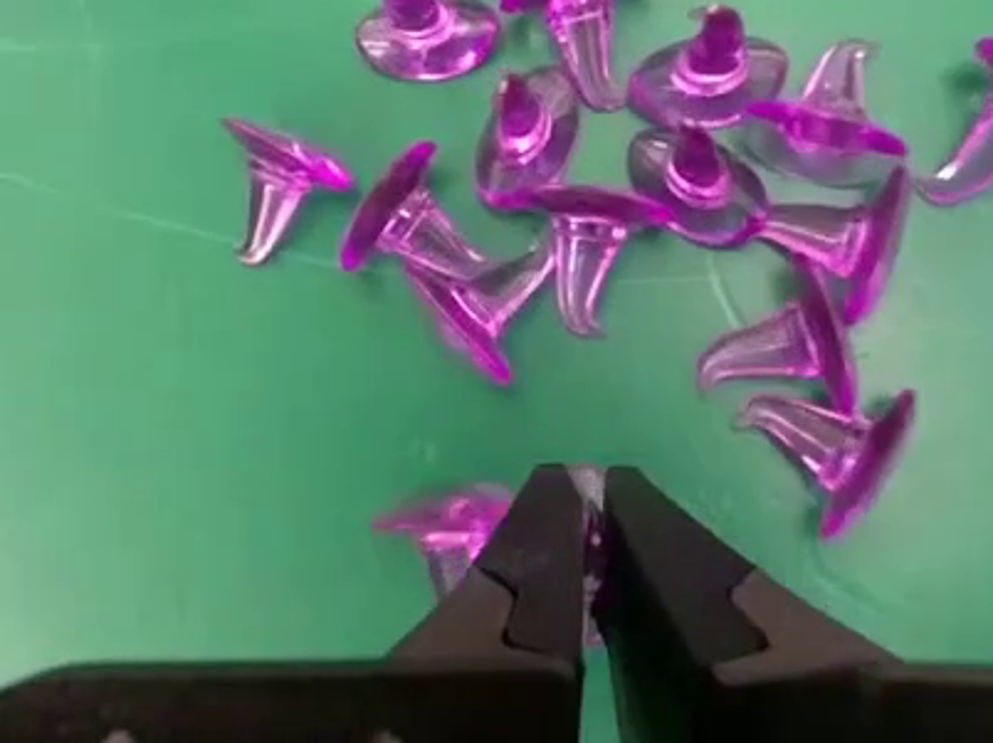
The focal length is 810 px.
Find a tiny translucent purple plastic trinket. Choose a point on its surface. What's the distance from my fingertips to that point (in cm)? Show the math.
Where the fingertips would meet: pixel (591, 502), depth ≈ 10.9 cm
Tiny translucent purple plastic trinket: pixel (428, 35), depth ≈ 13.1 cm
Forward = object depth - fingertip depth = 13.1 - 10.9 = 2.2 cm
Right of the fingertips ≈ -2.4 cm
Down from the fingertips ≈ -7.3 cm
Distance = √(forward² + right² + down²) = √(2.2² + (-2.4)² + (-7.3)²) = 8.0 cm
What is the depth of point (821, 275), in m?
0.118
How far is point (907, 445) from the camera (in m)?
0.118
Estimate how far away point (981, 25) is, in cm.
12.2
